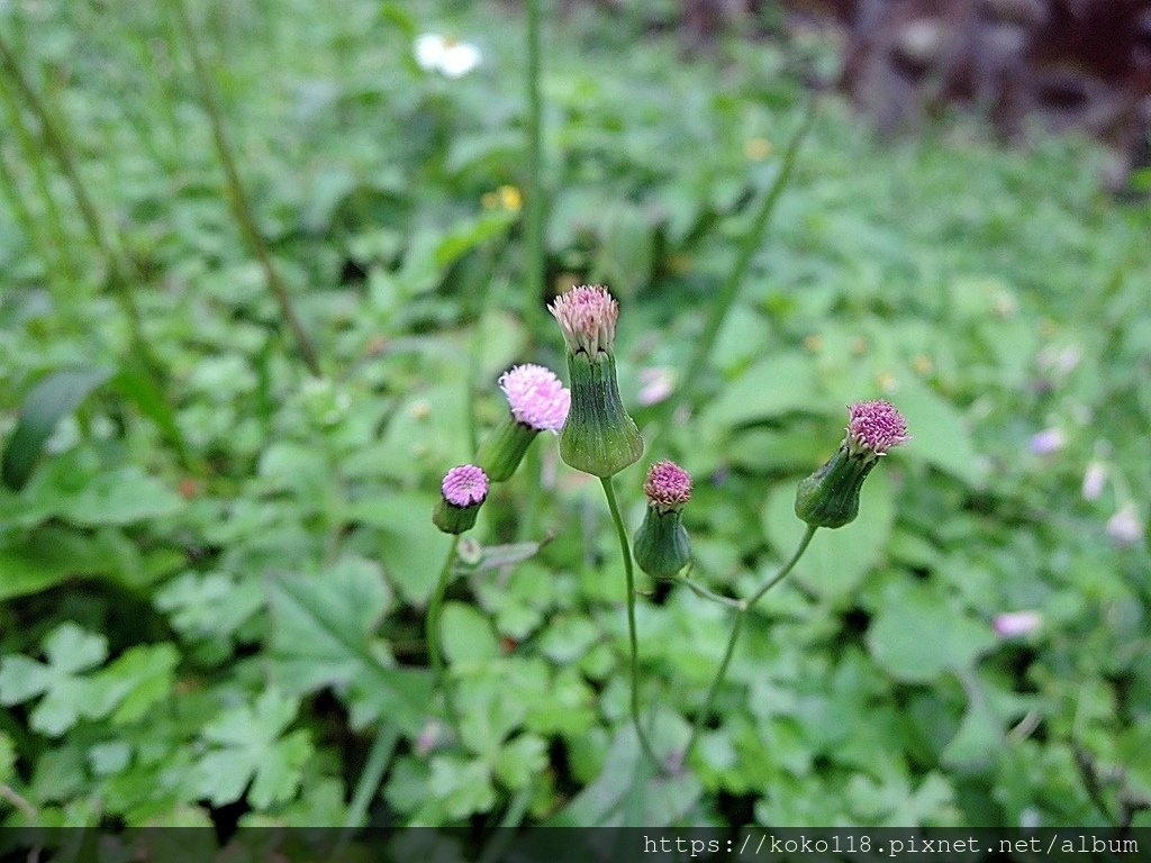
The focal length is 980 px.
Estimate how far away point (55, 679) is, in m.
0.10
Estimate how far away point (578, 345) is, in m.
0.07
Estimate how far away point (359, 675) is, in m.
0.10
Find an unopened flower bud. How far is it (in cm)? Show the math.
Pixel: (592, 387)
Edge pixels: (581, 285), (605, 474)
Span in pixels = √((605 - 581)² + (474 - 285)²) = 191 px
Actual span ≈ 1.3 cm
Distance from the camera = focal length · actual span / span in pixels = 980 · 1.3 / 191 = 6.7 cm
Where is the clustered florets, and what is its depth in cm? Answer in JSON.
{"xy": [587, 319], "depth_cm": 6.6}
